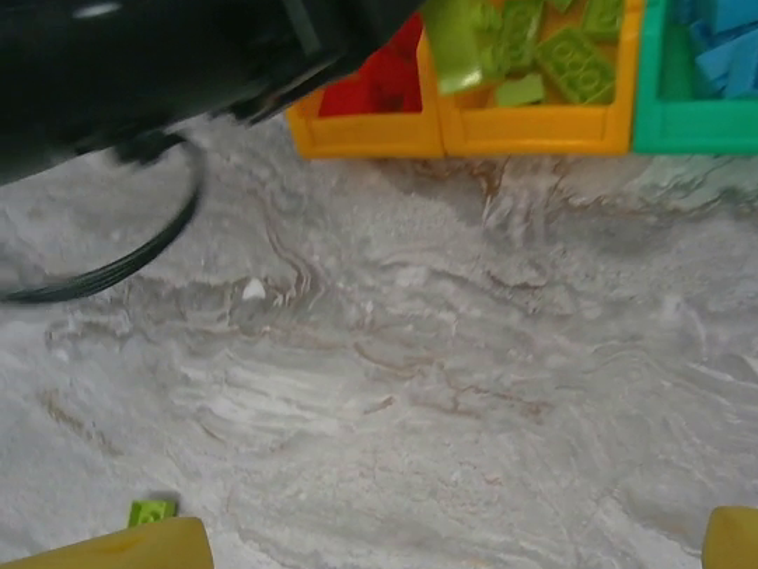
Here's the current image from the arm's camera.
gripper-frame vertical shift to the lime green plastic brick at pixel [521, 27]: up 4 inches
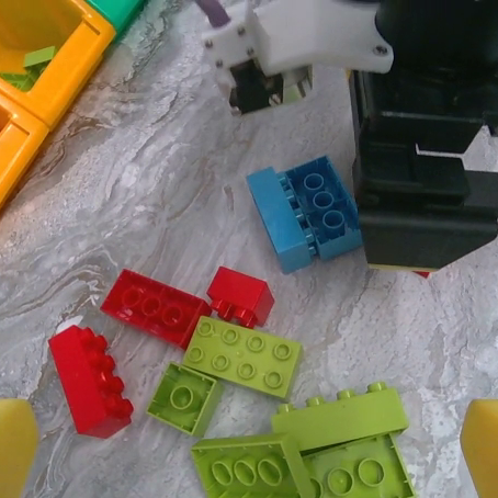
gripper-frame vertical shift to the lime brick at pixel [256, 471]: down 4 inches
